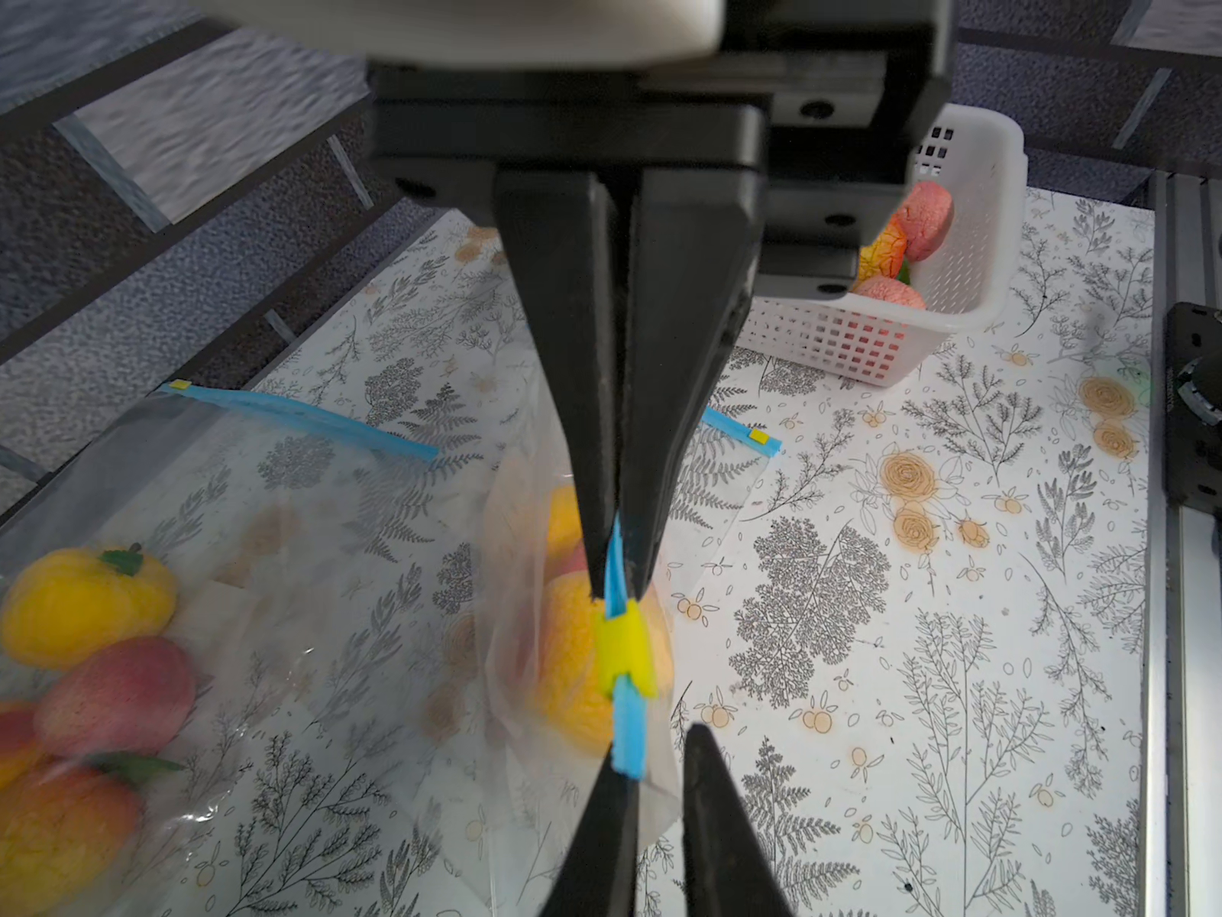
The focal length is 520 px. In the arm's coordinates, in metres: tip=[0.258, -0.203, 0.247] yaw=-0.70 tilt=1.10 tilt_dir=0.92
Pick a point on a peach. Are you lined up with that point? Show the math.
Peach: pixel (120, 704)
Where the gripper would land if it went straight down: (698, 817)
Gap right in the picture ≈ -0.311 m
Gap up in the picture ≈ 0.048 m
Picture right, in the arm's axes = (cos(yaw), sin(yaw)) = (cos(-0.70), sin(-0.70)) = (0.765, -0.644)
Picture up, in the arm's axes = (-sin(yaw), cos(yaw)) = (0.644, 0.765)
Move = gap right × picture right + gap up × picture up = -0.311 × (0.765, -0.644) + 0.048 × (0.644, 0.765) = (-0.207, 0.237) m
New position = tip + move = (0.258, -0.203) + (-0.207, 0.237) = (0.051, 0.034) m
Distance to move = √((-0.207)² + 0.237²) = 0.315 m
Lined up (within 0.02 m)? 0.315 ≥ 0.02, so no
